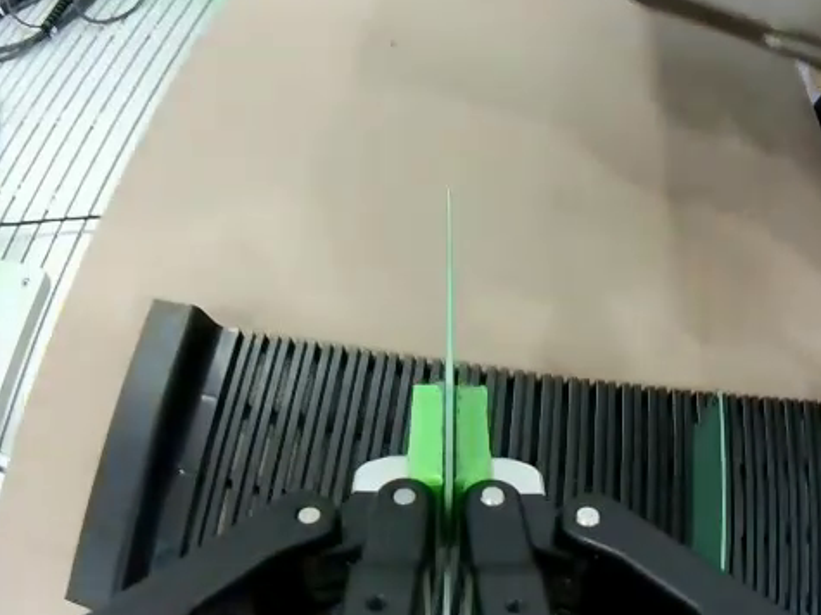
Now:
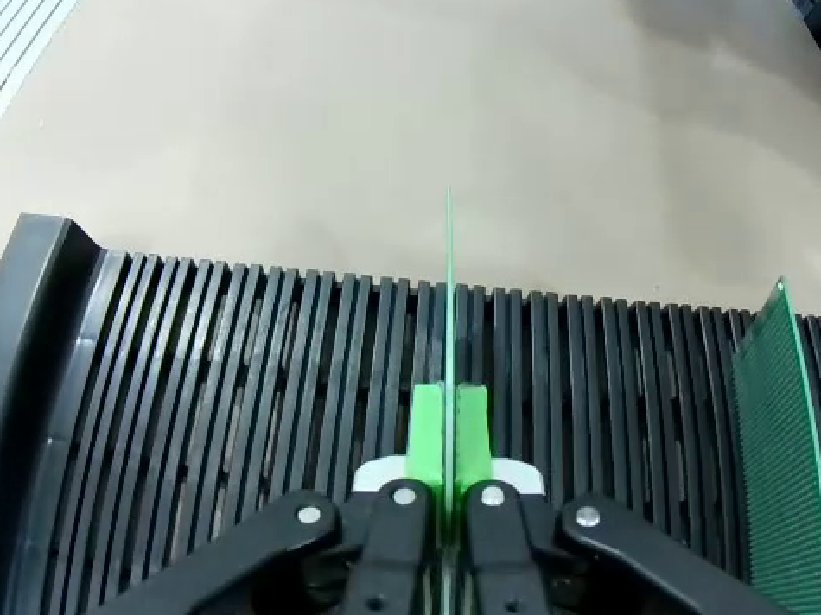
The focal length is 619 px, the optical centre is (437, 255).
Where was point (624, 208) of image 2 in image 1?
[626, 300]
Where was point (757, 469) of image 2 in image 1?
[699, 517]
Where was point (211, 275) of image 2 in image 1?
[306, 351]
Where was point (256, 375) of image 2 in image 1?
[340, 428]
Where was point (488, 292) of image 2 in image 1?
[511, 373]
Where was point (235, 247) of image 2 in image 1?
[321, 324]
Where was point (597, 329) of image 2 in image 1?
[590, 406]
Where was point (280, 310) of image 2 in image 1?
[358, 379]
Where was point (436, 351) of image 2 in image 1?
hidden
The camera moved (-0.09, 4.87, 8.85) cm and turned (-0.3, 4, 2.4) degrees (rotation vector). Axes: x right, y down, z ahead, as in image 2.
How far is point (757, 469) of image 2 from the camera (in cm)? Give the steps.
Same point in image 1: (699, 517)
Lens distortion: too large to triangulate
Estimated depth ≈ 20.9 cm
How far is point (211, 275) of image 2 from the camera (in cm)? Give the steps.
Same point in image 1: (306, 351)
Lens distortion: too large to triangulate
Estimated depth ≈ 25.5 cm
